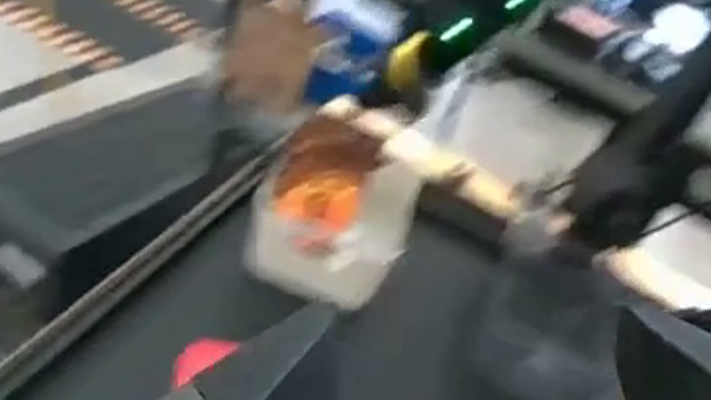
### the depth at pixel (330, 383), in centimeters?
10.0cm

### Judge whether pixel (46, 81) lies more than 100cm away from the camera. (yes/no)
Yes

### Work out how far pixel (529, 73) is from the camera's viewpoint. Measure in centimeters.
106.7cm

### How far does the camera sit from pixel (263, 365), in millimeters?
81mm

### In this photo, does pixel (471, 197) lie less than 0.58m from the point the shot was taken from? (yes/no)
No

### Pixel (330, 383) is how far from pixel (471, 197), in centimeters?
76.5cm

